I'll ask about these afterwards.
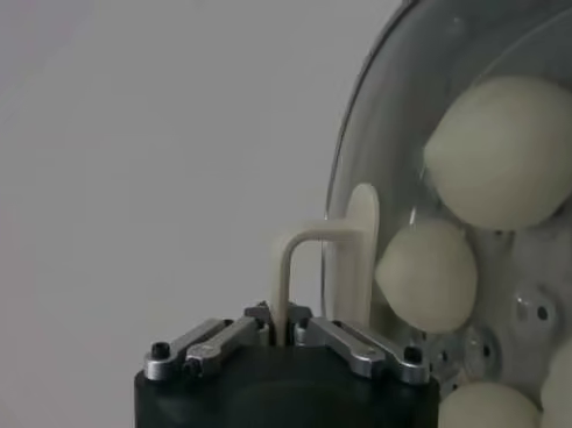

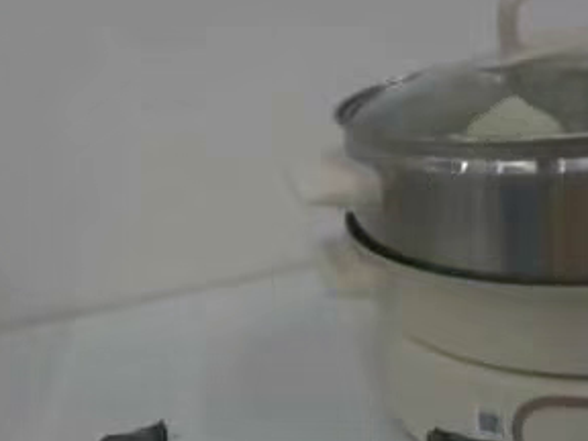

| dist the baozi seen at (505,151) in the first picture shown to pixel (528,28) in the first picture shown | 7 centimetres |
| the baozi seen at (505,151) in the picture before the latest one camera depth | 19 centimetres |
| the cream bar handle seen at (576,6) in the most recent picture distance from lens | 71 centimetres |
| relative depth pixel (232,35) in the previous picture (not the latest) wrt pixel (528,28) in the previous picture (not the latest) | 22 centimetres |
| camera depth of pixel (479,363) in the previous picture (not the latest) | 25 centimetres |
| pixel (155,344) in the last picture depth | 64 centimetres |
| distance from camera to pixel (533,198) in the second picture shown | 32 centimetres |
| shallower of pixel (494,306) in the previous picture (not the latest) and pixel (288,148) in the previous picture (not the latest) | pixel (494,306) in the previous picture (not the latest) |
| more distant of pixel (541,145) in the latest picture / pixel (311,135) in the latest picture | pixel (311,135) in the latest picture |
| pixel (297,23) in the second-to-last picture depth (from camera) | 44 centimetres |
